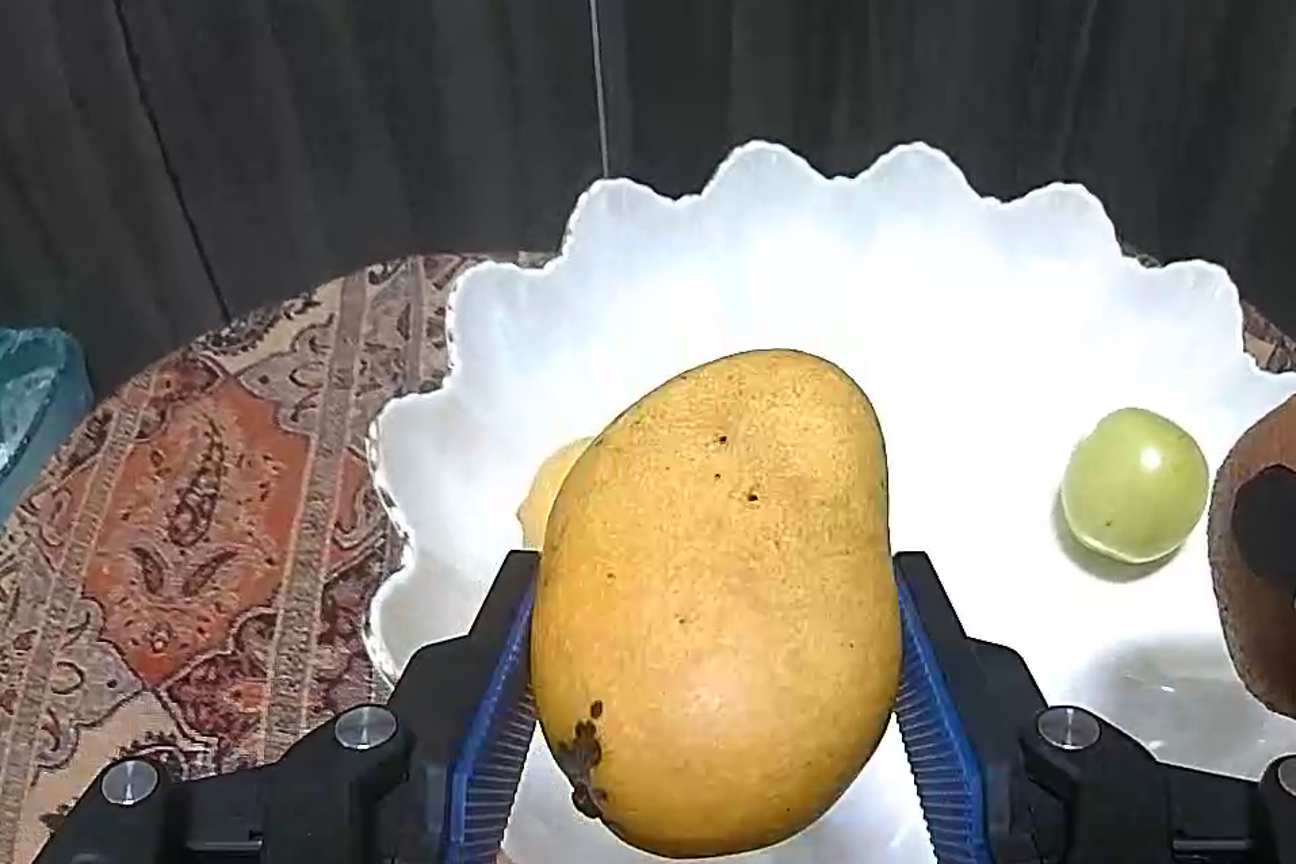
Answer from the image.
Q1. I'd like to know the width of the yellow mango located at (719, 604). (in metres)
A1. 0.044 m.

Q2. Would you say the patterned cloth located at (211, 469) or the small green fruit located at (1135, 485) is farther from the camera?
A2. The patterned cloth.

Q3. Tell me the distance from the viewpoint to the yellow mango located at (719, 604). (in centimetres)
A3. 8.8 cm.

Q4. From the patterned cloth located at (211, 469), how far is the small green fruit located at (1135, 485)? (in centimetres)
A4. 32.3 cm.

